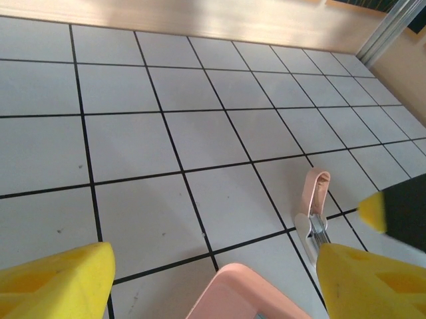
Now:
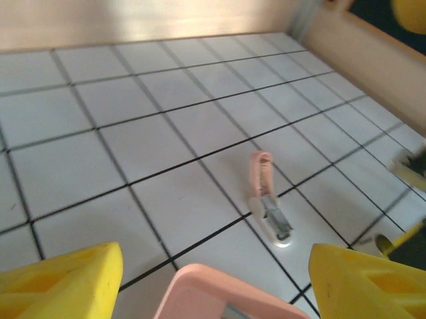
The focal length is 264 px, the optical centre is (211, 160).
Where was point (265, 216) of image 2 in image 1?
[309, 236]
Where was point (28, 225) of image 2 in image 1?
[89, 187]
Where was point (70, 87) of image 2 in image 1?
[146, 68]
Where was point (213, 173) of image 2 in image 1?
[264, 180]
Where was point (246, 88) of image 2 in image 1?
[308, 103]
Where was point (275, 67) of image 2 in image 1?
[340, 89]
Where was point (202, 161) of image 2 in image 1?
[254, 165]
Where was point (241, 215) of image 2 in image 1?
[285, 228]
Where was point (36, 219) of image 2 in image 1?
[96, 183]
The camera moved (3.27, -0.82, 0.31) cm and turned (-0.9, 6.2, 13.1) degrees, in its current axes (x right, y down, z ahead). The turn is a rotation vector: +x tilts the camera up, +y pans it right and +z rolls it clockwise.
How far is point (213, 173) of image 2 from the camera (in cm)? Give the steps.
Match in image 1: (264, 180)
Lens distortion: small
Corrected for the turn = (264, 180) rotated by (0.9, -6.2, -13.1) degrees = (238, 166)
Disparity in x = 238 - 213 = 25 px
Pixels from centre = 238 - 211 = 27 px
Depth = (focal length × move right - pixels from centre × move ahead) / disparity = (264 × 3.27 - 27 × 0.31) / 25 = (863.28 - 8.37) / 25 = 854.91 / 25 = 34.2 cm
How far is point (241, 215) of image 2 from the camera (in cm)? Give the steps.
Match in image 1: (285, 228)
Lens distortion: small
Corrected for the turn = (285, 228) rotated by (0.9, -6.2, -13.1) degrees = (267, 207)
Disparity in x = 267 - 241 = 26 px
Pixels from centre = 267 - 211 = 56 px
Depth = (focal length × move right - pixels from centre × move ahead) / disparity = (264 × 3.27 - 56 × 0.31) / 26 = (863.28 - 17.36) / 26 = 845.92 / 26 = 32.5 cm
